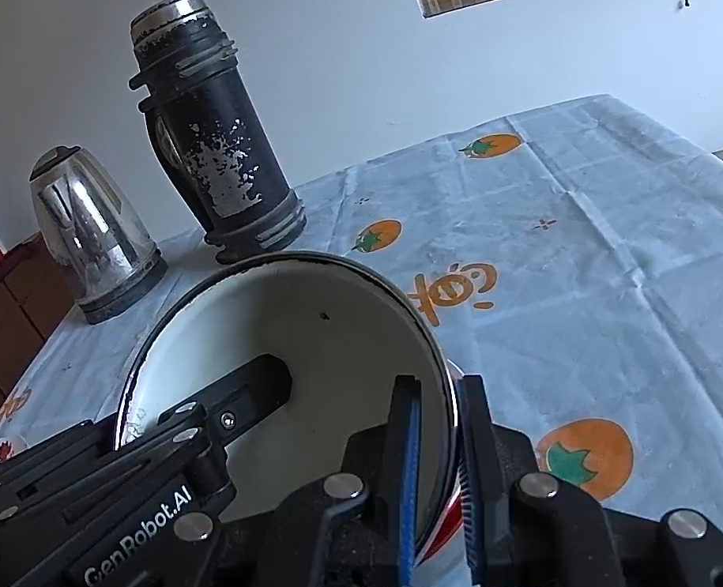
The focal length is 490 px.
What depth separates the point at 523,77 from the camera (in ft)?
5.27

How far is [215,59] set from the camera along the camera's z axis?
48.0 centimetres

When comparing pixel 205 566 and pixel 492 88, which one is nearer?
pixel 205 566

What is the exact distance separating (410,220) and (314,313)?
0.37 m

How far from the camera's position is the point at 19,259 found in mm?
2016

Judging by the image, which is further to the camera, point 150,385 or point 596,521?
point 150,385

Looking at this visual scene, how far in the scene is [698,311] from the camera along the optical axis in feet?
0.85

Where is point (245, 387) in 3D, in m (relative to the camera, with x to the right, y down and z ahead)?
(-0.039, 0.031, 0.155)

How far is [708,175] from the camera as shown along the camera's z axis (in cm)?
36.6

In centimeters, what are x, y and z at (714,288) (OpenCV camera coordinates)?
(23.8, 0.0, 26.6)

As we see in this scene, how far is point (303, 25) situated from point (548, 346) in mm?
1667

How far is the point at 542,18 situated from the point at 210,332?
5.869 ft

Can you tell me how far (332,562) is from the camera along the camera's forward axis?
0.224 feet

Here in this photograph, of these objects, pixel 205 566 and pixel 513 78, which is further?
pixel 513 78

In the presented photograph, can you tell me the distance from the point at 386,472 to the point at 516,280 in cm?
30.6

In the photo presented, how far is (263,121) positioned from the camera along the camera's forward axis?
180.3cm

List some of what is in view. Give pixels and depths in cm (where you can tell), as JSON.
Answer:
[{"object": "table", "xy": [703, 314], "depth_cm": 25.5}, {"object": "red dish", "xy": [448, 519]}]

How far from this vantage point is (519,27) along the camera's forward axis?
1.50 meters
